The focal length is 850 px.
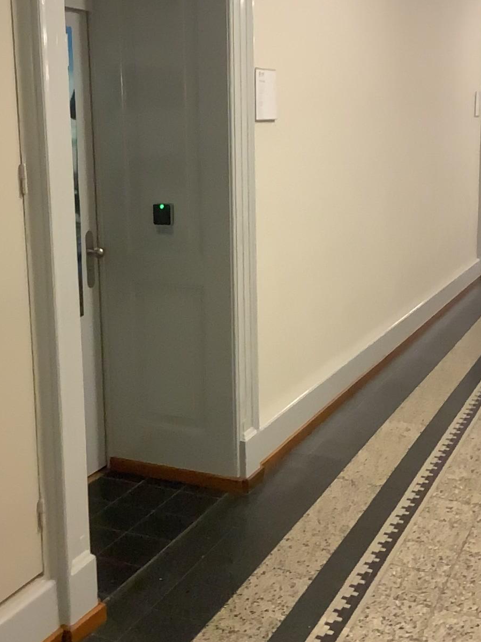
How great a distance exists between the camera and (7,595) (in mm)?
2386

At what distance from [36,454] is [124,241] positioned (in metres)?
1.39

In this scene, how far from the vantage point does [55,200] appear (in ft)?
7.59

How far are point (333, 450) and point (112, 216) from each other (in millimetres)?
1490

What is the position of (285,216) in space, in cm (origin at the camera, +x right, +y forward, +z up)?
(21, 392, 48)

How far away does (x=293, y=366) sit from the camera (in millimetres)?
4188

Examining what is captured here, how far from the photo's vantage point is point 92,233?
372 cm

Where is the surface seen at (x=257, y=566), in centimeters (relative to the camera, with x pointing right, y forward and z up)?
(6, 300, -84)

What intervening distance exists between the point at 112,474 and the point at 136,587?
992mm

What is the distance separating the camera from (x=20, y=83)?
2.19 m

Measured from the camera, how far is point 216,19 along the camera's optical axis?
3.21m

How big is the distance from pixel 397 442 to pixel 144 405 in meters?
1.24

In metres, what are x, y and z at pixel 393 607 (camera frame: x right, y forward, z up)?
(0.48, 2.76, -0.89)

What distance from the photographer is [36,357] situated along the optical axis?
7.78ft

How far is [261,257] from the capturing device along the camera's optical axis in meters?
3.76

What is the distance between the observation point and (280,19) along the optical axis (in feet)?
12.1
